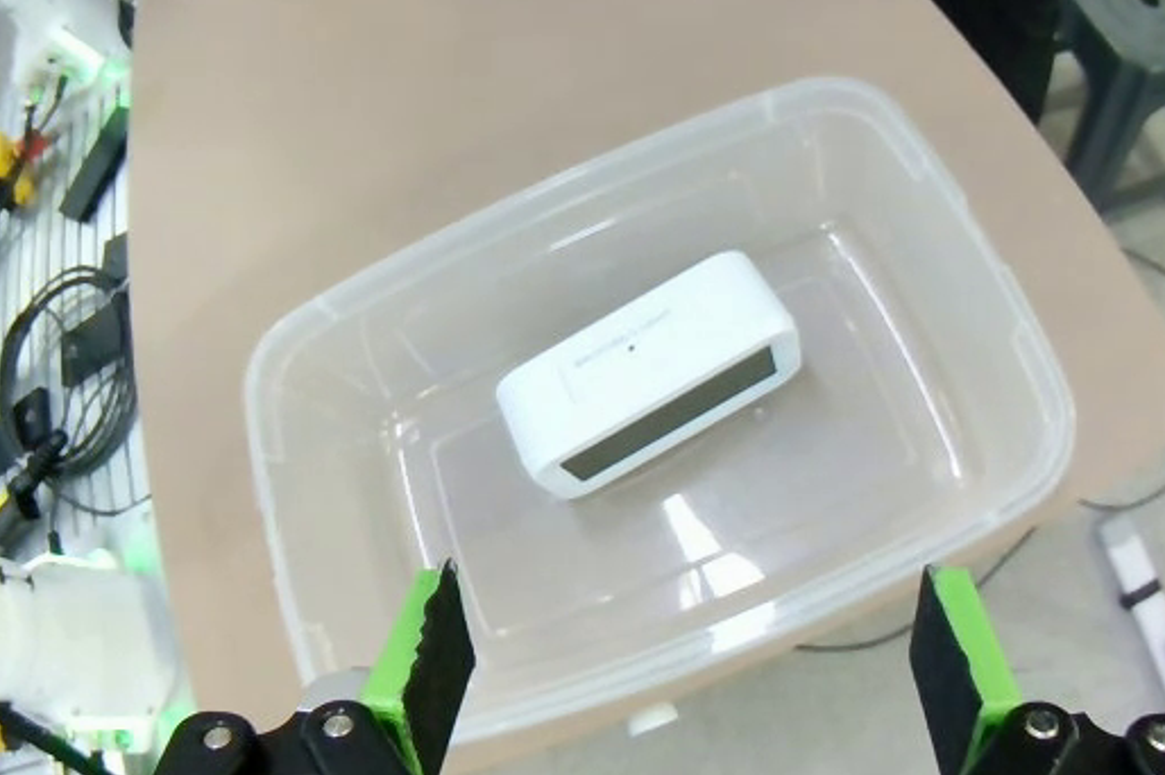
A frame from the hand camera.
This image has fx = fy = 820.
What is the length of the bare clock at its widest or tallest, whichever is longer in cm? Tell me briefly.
Estimated 13.2 cm.

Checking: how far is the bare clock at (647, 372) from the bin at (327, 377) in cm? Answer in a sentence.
The distance is about 16.8 cm.

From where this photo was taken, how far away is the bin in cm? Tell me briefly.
Looks like 39.8 cm.

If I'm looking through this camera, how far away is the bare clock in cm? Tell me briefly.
Maybe 35.2 cm.

